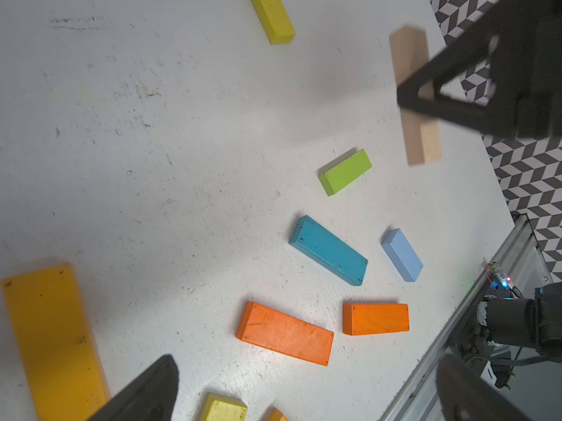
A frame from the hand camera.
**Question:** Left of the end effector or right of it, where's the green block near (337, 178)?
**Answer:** right

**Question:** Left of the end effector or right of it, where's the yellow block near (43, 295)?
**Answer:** left

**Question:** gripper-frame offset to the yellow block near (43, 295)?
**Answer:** 5.7 inches to the left, 0.8 inches down and 2.1 inches forward

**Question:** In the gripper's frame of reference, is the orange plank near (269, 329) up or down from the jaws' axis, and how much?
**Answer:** 3.7 inches down

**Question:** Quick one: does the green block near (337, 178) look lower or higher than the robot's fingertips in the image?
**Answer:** higher

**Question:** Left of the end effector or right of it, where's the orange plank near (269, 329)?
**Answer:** left

